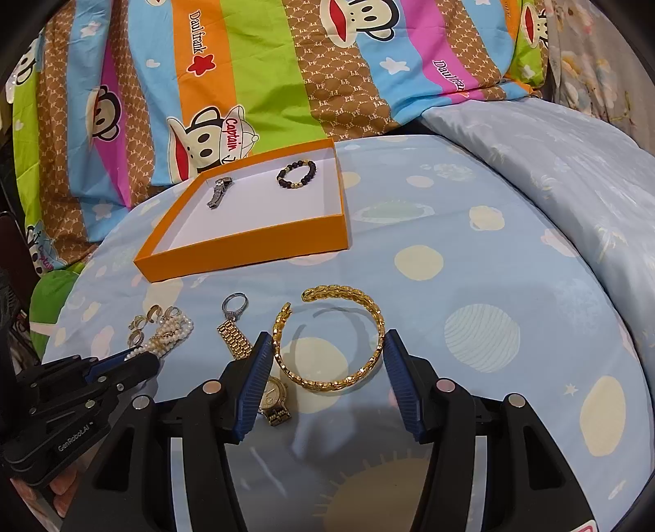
Of the spot at 502,282 and the spot at 261,368, the camera is closer to the spot at 261,368.
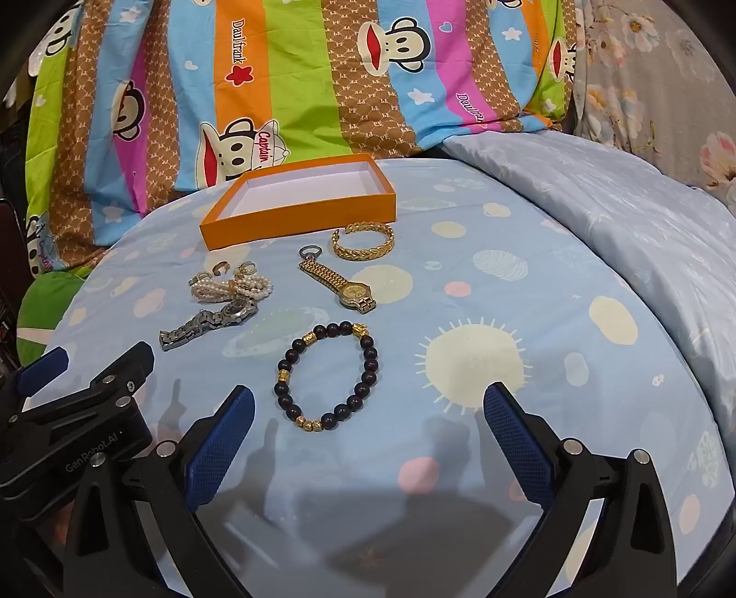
Of the spot at 559,164 and the spot at 339,505, the camera is closer to the spot at 339,505.
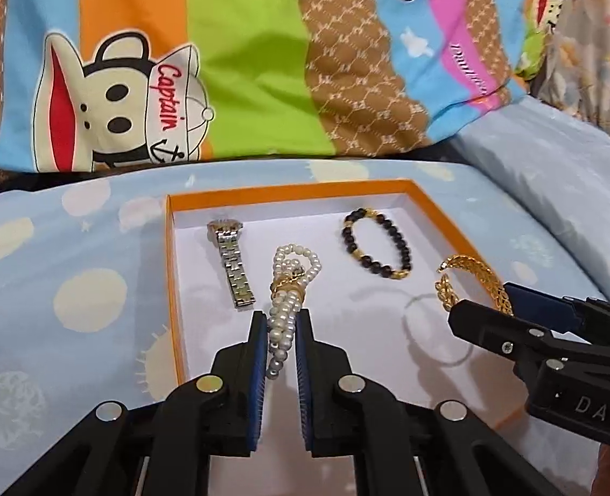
Of the spot at 167,410 and the spot at 381,344, the camera is closer to the spot at 167,410.
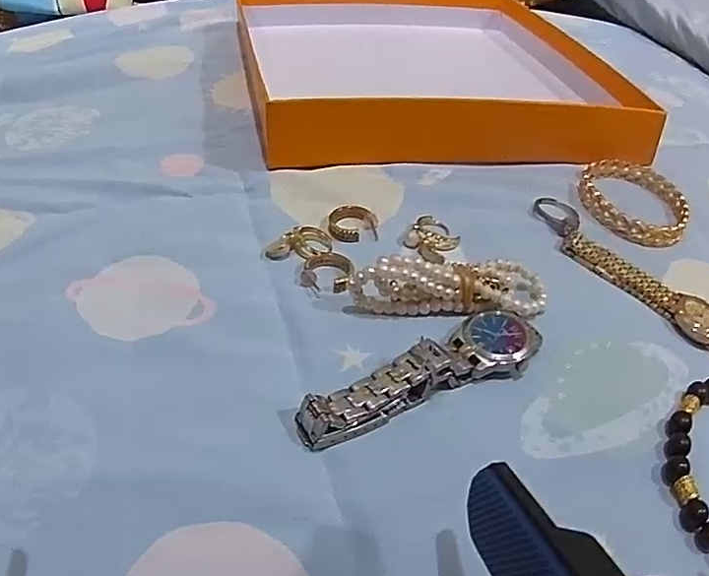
Of the spot at 645,129 and the spot at 111,553, the camera is closer to the spot at 111,553.
